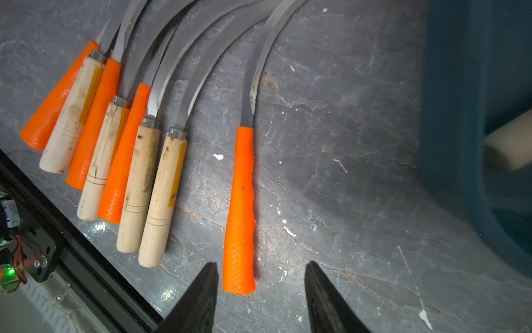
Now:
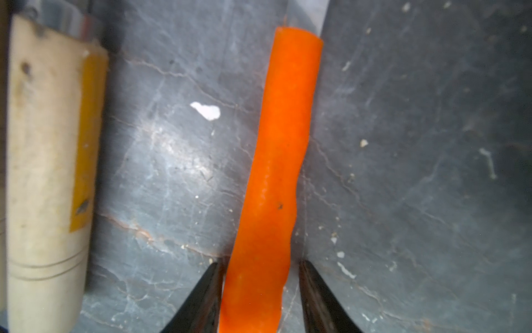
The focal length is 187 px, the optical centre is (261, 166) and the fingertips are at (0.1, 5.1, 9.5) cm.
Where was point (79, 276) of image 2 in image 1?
[167, 230]
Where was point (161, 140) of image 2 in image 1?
[202, 170]
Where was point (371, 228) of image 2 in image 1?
[295, 204]
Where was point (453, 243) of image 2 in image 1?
[342, 211]
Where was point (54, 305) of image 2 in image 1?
[158, 241]
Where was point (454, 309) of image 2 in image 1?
[363, 259]
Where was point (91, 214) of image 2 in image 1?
[174, 203]
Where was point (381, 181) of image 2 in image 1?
[293, 178]
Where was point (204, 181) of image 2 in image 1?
[218, 186]
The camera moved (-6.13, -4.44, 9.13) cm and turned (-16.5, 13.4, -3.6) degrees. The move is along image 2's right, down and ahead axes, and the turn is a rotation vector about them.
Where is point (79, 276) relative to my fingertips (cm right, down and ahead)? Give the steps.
Match in image 1: (167, 230)
Lens distortion: small
Without the rotation = (167, 230) rotated by (16.5, -13.4, 3.6) degrees = (108, 171)
Shift in y = 171 - 276 = -105 px
Pixels from centre = 171 - 166 = 5 px
Depth = (focal length × move down - pixels from centre × move ahead) / shift = (187 × (-4.44) - 5 × 9.13) / (-105) = (-830.28 - 45.65) / (-105) = -875.93 / (-105) = 8.3 cm
Right of the camera ≈ -8.1 cm
Down from the camera ≈ 4.6 cm
From the fingertips = (right, down, depth) - fingertips = (-8.1, 4.6, 8.3) - (0.1, 5.1, 9.5) = (-8.2, -0.5, -1.2) cm
Between the fingers? no
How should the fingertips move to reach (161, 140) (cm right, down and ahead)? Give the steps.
Match in image 1: (202, 170)
Lens distortion: small
Without the rotation = (202, 170) rotated by (16.5, -13.4, 3.6) degrees = (147, 106)
Shift in y = 106 - 140 = -34 px
Pixels from centre = 106 - 166 = -60 px
Depth = (focal length × move down - pixels from centre × move ahead) / shift = (187 × (-4.44) - (-60) × 9.13) / (-34) = (-830.28 - (-547.8)) / (-34) = -282.48 / (-34) = 8.3 cm
Right of the camera = (x - centre x) × depth / focal length = (161 - 261) × 8.3 / 187 = -4.4 cm
Down from the camera = (y - centre y) × depth / focal length = (140 - 166) × 8.3 / 187 = -1.2 cm
From the fingertips = (right, down, depth) - fingertips = (-4.4, -1.2, 8.3) - (0.1, 5.1, 9.5) = (-4.5, -6.3, -1.2) cm
Between the fingers? no
